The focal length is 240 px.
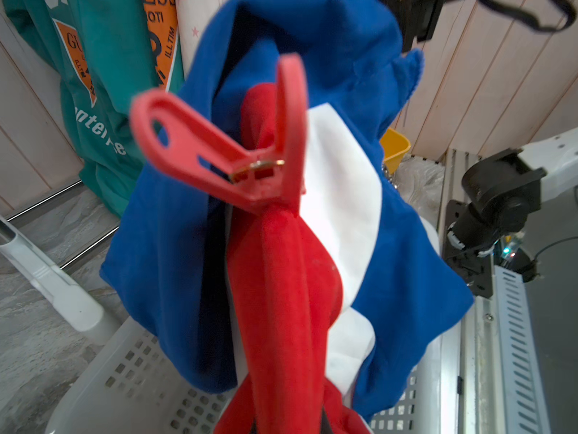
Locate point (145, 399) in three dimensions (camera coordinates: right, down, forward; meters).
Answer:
(-0.140, 0.166, 0.233)

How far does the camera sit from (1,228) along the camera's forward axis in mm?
320

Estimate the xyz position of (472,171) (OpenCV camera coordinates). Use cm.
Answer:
(26.3, -6.1, 34.8)

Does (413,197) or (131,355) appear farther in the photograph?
(413,197)

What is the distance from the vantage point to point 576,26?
434 mm

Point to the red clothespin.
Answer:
(265,190)

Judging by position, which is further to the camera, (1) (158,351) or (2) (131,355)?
(1) (158,351)

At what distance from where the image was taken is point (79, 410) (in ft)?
0.59

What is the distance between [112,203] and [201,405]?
28.4 cm

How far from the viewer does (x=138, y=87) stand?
23.2 cm

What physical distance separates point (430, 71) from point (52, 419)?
0.78 m

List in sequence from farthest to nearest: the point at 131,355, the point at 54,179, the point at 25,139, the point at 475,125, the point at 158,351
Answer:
the point at 475,125
the point at 54,179
the point at 25,139
the point at 158,351
the point at 131,355

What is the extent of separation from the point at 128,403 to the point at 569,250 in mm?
660

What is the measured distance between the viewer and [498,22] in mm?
474

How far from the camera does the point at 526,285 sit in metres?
0.36

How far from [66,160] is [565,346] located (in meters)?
0.90

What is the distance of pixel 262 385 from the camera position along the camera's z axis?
2.20 inches

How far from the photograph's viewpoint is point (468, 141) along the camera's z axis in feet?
1.98
